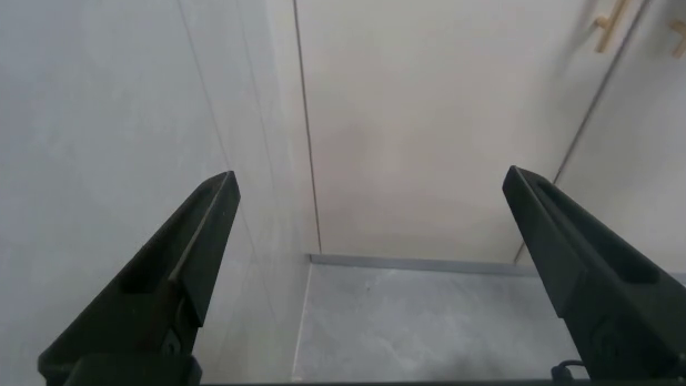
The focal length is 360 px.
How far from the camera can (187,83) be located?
24.5cm

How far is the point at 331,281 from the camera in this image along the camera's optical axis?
2.673 feet

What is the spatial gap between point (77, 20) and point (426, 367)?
0.717 meters

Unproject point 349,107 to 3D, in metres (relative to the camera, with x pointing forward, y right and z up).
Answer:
(0.502, 0.008, 0.119)

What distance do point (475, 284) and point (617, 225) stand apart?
0.973 feet

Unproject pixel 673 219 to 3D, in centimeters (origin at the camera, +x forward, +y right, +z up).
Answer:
(63.0, 58.6, -4.6)

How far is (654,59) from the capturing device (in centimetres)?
43.8

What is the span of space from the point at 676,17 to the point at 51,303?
2.016 ft

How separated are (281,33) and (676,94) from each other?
0.518m

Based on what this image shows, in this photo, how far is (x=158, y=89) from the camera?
0.215 metres

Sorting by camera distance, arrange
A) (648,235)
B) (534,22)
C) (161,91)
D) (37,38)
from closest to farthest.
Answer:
(37,38) < (161,91) < (534,22) < (648,235)

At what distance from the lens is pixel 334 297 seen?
30.94 inches

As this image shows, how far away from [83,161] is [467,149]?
0.488 m

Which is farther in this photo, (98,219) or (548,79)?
(548,79)

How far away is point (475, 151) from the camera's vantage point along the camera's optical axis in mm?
545

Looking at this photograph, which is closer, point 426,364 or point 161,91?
point 161,91

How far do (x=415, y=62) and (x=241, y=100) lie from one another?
23.0 centimetres

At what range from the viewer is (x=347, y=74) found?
47.0 cm

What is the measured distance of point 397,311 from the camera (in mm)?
763

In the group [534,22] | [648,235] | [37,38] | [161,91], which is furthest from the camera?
[648,235]

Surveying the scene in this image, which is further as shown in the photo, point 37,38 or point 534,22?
point 534,22

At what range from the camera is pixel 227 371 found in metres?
0.345

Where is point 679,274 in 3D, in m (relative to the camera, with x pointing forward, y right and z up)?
(0.748, 0.712, -0.173)
